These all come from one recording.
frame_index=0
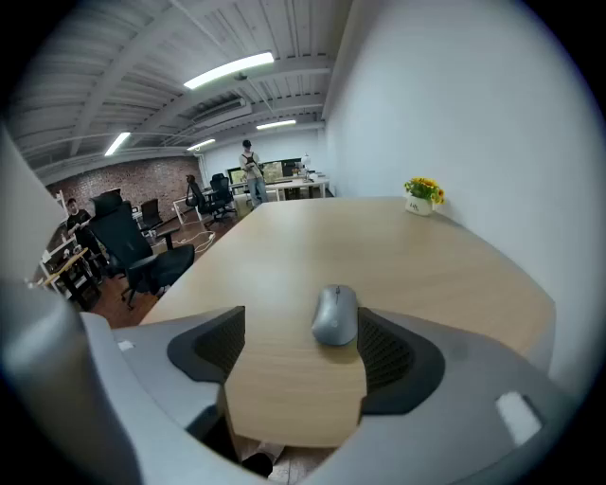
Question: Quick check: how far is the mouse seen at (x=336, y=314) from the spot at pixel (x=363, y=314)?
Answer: 0.1 meters

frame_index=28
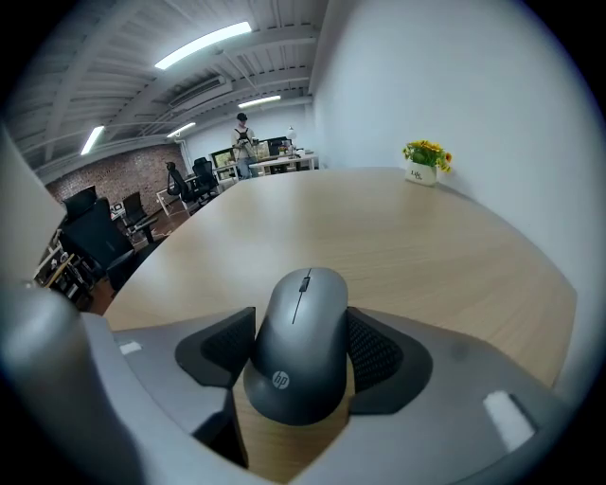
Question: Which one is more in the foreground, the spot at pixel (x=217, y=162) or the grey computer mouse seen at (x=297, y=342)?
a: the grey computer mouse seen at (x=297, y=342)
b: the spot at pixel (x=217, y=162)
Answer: a

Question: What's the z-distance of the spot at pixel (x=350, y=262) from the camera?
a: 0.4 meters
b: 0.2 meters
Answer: b

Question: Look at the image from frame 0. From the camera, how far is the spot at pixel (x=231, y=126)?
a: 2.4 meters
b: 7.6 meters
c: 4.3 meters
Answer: c

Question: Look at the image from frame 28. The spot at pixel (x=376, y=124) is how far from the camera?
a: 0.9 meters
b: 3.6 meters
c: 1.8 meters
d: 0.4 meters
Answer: a

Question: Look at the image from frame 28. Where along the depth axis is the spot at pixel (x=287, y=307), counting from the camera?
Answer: 0.1 meters

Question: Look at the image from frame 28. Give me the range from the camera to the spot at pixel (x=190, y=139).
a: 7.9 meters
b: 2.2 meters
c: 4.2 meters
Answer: c

